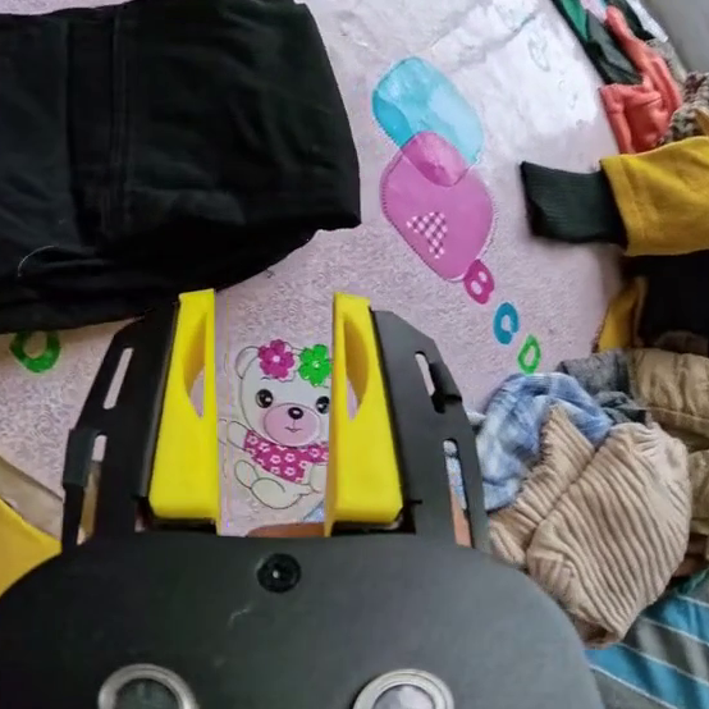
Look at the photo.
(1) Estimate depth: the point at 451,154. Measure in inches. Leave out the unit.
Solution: 13.7
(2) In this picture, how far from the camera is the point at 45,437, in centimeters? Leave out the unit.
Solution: 21.1
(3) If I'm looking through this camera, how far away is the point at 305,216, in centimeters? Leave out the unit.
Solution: 22.9
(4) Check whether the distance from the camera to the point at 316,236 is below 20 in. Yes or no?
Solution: Yes
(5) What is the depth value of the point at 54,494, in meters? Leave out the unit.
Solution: 0.222
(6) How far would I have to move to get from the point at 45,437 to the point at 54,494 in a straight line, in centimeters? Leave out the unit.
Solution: 5.7
